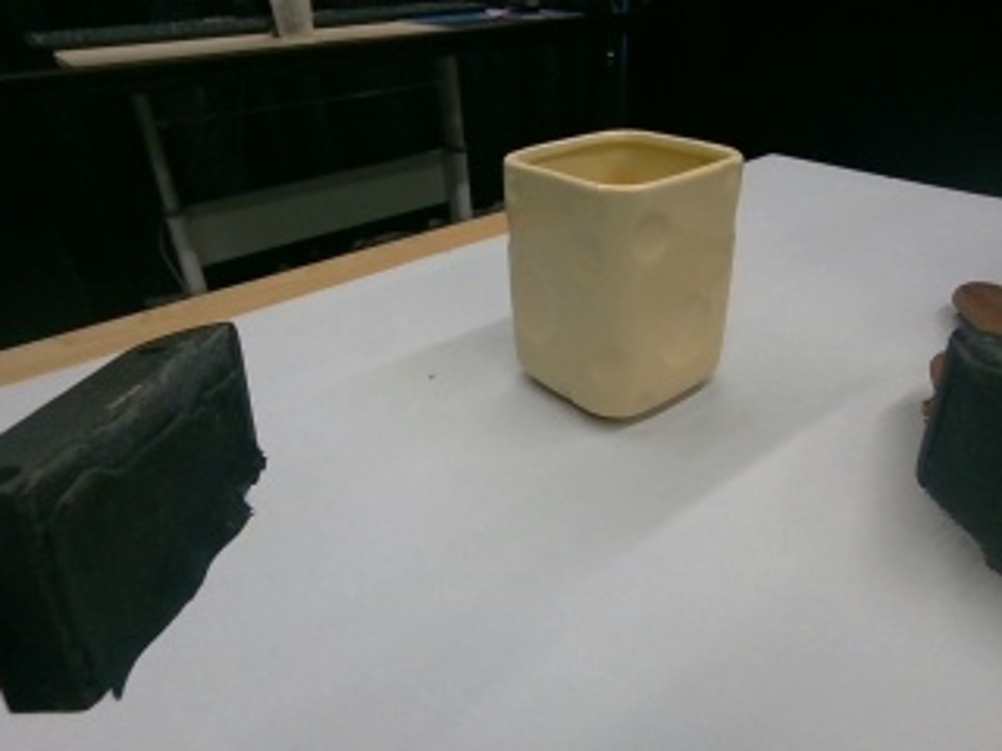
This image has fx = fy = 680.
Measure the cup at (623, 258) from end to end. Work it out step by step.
Physical size ≈ 13.7 cm
Edges: (623, 132), (623, 417)
Apparent size = 417 − 132 = 285 px
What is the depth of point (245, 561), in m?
0.243
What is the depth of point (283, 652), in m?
0.210
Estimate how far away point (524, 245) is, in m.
0.297
